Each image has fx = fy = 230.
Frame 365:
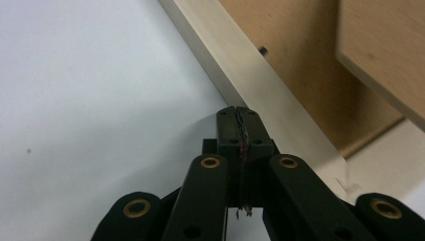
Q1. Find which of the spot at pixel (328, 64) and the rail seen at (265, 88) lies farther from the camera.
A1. spot at pixel (328, 64)

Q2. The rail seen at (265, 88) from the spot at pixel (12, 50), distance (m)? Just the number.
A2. 0.139

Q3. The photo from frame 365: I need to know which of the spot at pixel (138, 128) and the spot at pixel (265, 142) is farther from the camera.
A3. spot at pixel (138, 128)

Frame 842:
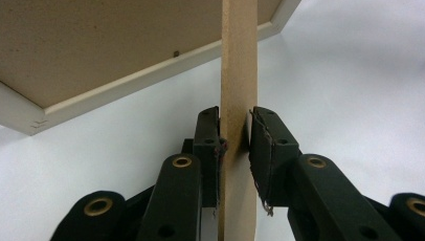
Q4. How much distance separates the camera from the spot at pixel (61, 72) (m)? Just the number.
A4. 0.147

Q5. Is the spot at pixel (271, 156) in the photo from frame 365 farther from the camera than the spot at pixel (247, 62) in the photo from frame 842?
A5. no

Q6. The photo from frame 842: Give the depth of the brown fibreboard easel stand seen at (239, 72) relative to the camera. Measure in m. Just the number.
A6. 0.094

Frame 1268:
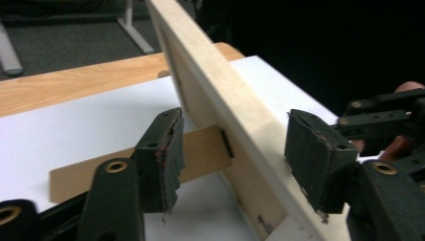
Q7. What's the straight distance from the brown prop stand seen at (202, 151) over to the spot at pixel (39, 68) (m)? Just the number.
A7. 1.373

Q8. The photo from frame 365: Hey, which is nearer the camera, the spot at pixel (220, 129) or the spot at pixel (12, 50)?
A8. spot at pixel (220, 129)

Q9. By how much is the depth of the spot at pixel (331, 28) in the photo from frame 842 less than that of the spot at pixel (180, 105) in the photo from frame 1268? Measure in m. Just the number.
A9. 0.137

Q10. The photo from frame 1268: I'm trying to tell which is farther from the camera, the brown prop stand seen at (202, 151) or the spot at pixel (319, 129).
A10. brown prop stand seen at (202, 151)

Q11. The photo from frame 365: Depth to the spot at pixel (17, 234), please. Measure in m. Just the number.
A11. 0.091

